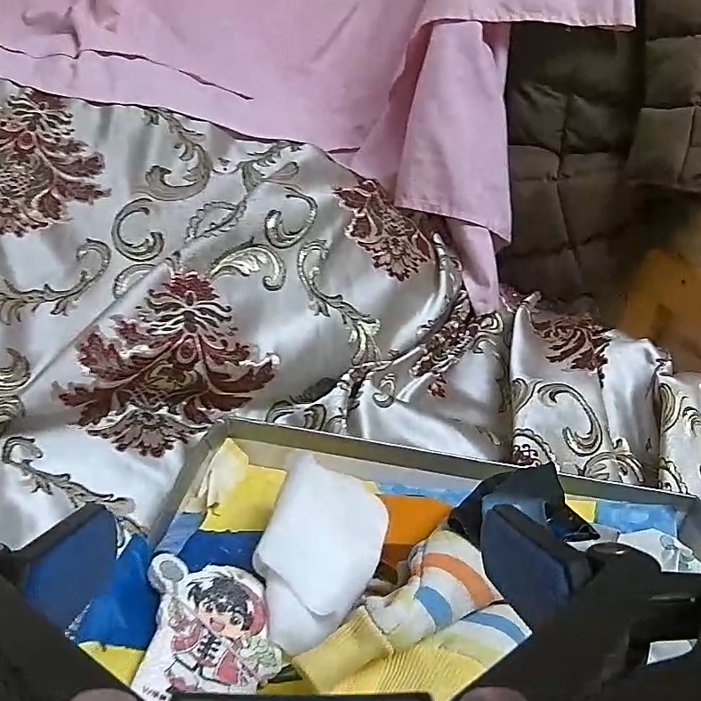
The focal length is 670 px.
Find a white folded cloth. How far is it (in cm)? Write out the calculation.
Pixel: (320, 543)
Opposite edges: (260, 540), (370, 578)
Size in the image = sqrt((370 - 260)^2 + (578 - 540)^2) = 116 px
Real size ≈ 5.8 cm
Depth = focal length * real size / size in the image = 670 * 5.8 / 116 = 33.5 cm
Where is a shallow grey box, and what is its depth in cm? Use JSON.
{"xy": [405, 458], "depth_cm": 43.7}
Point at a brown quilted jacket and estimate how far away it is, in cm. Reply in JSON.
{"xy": [694, 80], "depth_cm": 55.5}
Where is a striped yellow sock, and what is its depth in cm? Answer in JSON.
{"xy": [436, 618], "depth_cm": 24.3}
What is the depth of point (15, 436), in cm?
40.5
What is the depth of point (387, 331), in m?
0.583
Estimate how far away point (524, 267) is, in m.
0.730
